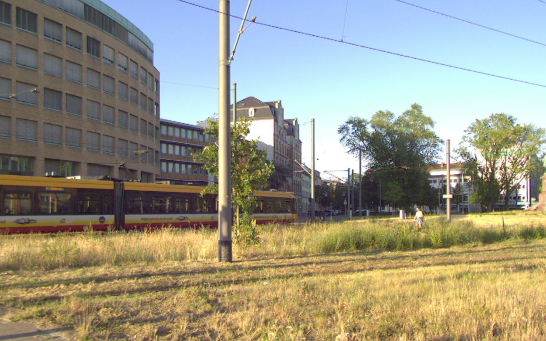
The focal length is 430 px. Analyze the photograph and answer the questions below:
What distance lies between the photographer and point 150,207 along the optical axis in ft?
94.6

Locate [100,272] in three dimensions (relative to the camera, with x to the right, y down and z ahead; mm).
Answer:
(-3566, 2020, 8414)

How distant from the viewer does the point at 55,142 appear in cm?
4348

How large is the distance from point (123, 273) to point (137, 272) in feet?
1.26

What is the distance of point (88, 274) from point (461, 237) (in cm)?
1460

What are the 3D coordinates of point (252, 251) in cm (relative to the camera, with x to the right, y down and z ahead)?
(-63, 234, 1286)

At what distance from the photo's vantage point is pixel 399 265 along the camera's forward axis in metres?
9.59

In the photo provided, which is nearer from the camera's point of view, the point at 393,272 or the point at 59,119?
the point at 393,272

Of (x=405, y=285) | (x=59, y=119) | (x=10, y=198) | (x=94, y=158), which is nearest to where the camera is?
(x=405, y=285)

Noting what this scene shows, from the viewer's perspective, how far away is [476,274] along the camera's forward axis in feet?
28.2

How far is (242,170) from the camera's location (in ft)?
52.9

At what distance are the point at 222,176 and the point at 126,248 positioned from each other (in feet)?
10.9

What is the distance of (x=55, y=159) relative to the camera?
4395cm

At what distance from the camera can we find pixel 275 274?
768 cm

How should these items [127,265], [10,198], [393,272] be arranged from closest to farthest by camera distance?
1. [393,272]
2. [127,265]
3. [10,198]

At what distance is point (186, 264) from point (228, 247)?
6.14ft

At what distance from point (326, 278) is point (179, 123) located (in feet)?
236

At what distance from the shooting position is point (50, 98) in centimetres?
4367

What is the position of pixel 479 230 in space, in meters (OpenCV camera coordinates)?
(8.57, 2.46, 18.92)

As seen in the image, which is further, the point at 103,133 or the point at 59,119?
the point at 103,133

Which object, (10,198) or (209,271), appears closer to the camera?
(209,271)

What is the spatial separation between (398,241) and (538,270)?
7200mm

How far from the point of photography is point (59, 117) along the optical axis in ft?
144
